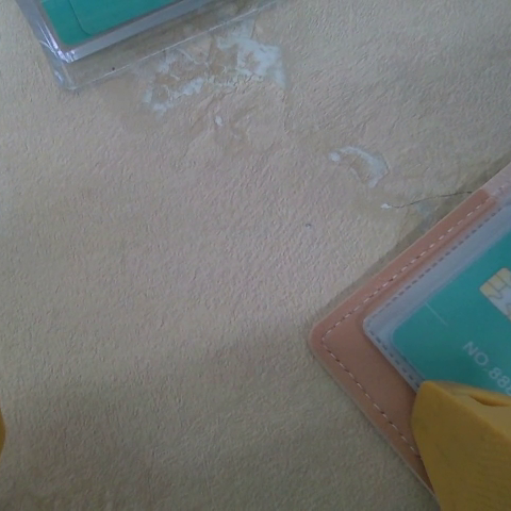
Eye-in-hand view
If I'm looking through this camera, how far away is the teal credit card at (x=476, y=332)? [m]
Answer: 0.092
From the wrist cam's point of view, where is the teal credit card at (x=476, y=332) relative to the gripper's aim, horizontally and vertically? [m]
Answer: right by 0.061 / up by 0.015
